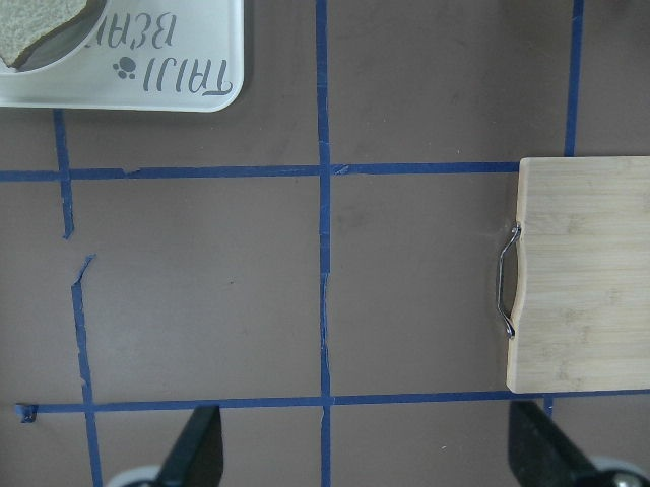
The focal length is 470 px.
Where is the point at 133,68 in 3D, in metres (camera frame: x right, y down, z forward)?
(-0.179, -0.156, 0.425)

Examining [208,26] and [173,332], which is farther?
[173,332]

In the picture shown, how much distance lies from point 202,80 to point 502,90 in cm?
27.9

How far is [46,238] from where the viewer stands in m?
0.446

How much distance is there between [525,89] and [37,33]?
1.393 feet

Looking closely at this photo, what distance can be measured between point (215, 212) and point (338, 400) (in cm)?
23.1

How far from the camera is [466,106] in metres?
0.443

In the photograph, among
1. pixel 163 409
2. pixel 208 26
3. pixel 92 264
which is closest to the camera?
pixel 208 26

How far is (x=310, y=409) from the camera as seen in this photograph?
0.492 metres

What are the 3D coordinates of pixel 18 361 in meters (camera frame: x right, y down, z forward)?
(-0.313, 0.122, 0.468)

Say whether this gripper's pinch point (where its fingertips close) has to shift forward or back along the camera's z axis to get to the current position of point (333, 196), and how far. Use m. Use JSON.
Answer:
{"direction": "forward", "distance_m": 0.294}

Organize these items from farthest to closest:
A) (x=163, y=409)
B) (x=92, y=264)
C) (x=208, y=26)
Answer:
(x=163, y=409) > (x=92, y=264) > (x=208, y=26)

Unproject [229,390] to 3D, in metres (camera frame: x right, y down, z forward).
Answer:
(-0.105, 0.155, 0.484)

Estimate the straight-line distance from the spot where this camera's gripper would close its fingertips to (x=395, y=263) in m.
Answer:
0.315

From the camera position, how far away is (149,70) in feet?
1.396

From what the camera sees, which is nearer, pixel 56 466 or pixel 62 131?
pixel 62 131

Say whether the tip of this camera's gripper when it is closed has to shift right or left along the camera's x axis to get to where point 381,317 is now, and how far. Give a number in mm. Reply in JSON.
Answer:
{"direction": "right", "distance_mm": 40}

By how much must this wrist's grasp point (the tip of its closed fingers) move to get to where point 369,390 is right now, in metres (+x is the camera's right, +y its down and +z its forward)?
(0.029, 0.097, 0.331)

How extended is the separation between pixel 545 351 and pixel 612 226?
5.47 inches

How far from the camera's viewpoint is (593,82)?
1.455 feet

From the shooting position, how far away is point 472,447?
0.507 metres

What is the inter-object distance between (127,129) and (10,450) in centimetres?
35.9

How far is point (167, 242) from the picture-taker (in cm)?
45.4

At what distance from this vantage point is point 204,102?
1.415 ft

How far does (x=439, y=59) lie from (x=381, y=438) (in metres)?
0.389

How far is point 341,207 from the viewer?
0.456 m

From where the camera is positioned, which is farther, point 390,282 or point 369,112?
point 390,282
